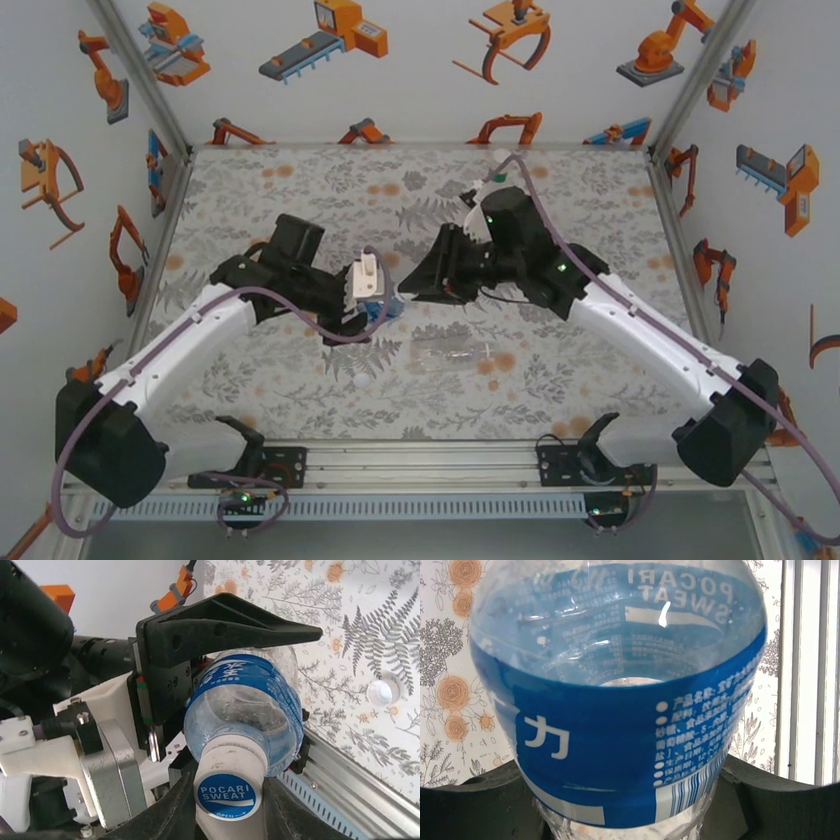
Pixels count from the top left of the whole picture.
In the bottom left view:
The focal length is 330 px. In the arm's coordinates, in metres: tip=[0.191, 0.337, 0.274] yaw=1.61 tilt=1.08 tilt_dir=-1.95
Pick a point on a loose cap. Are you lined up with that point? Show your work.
Loose cap: at (383, 690)
Where the gripper would land if it went straight down: (269, 766)
Gap right in the image ≈ -0.104 m (measured parallel to the ground, though from here the point appears right of the landing spot)
Gap up in the image ≈ -0.036 m (measured parallel to the ground, though from here the point appears above the landing spot)
Image right, in the arm's axes = (cos(yaw), sin(yaw)) = (cos(1.61), sin(1.61)) = (-0.039, 0.999)
Image up, in the arm's axes = (-sin(yaw), cos(yaw)) = (-0.999, -0.039)
Move = gap right × image right + gap up × image up = -0.104 × (-0.039, 0.999) + (-0.036) × (-0.999, -0.039) = (0.040, -0.102) m
Goal = tip + move = (0.191, 0.337) + (0.040, -0.102) = (0.231, 0.235) m
Distance to move = √(0.040² + (-0.102)²) = 0.110 m
Lined up (within 0.02 m)? 0.110 ≥ 0.02, so no
